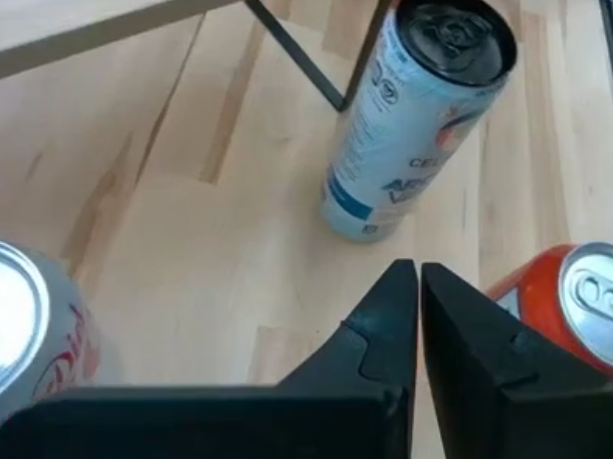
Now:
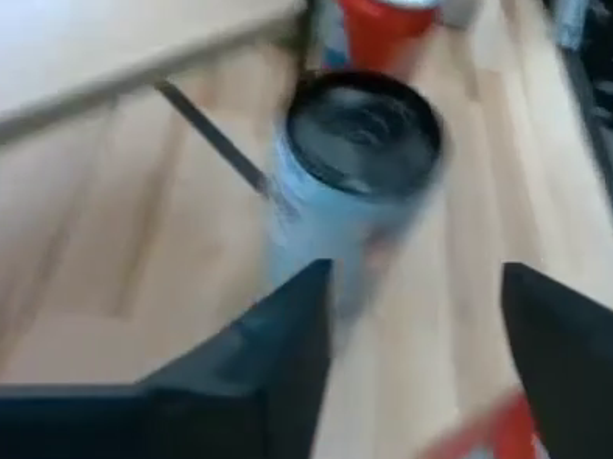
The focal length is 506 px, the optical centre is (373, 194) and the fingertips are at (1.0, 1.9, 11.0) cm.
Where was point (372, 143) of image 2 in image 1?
[460, 46]
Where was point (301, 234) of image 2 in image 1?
[395, 112]
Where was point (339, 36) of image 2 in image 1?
out of view
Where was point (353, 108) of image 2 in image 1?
[446, 17]
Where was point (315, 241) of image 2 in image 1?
[406, 120]
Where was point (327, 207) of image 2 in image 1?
[422, 90]
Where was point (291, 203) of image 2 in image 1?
[392, 83]
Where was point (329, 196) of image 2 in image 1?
[425, 81]
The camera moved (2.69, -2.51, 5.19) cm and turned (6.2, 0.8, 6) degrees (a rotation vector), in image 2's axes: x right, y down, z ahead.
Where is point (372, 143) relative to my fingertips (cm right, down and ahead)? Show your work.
Match in image 1: (460, 46)
Lens distortion: small
Without the rotation = (460, 46) rotated by (-6.2, -0.8, -6) degrees = (438, 96)
Disparity in x = 438 − 372 = 66 px
Pixels from centre = 438 − 373 = 65 px
Depth = (focal length × move right − pixels from centre × move ahead) ÷ disparity = (506 × 2.69 − 65 × 5.19) ÷ 66 = (1361.14 − 337.35) ÷ 66 = 1023.79 ÷ 66 = 15.5 cm
Right of the camera = (x − centre x) × depth ÷ focal length = (372 − 373) × 15.5 ÷ 506 = 0.0 cm
Down from the camera = (y − centre y) × depth ÷ focal length = (143 − 194) × 15.5 ÷ 506 = -1.6 cm
From the fingertips = (right, down, depth) − fingertips = (0.0, -1.6, 15.5) − (1.0, 1.9, 11.0) = (-1.0, -3.5, 4.5) cm
Between the fingers? no
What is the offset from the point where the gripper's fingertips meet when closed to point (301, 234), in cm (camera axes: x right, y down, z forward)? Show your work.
Match in image 1: (395, 112)
Lens distortion: small
Without the rotation = (395, 112) rotated by (-6.2, -0.8, -6) degrees = (382, 166)
Disparity in x = 382 − 301 = 81 px
Pixels from centre = 382 − 373 = 9 px
Depth = (focal length × move right − pixels from centre × move ahead) ÷ disparity = (506 × 2.69 − 9 × 5.19) ÷ 81 = (1361.14 − 46.71) ÷ 81 = 1314.43 ÷ 81 = 16.2 cm
Right of the camera = (x − centre x) × depth ÷ focal length = (301 − 373) × 16.2 ÷ 506 = -2.3 cm
Down from the camera = (y − centre y) × depth ÷ focal length = (234 − 194) × 16.2 ÷ 506 = 1.3 cm
From the fingertips = (right, down, depth) − fingertips = (-2.3, 1.3, 16.2) − (1.0, 1.9, 11.0) = (-3.3, -0.6, 5.2) cm
Between the fingers? no
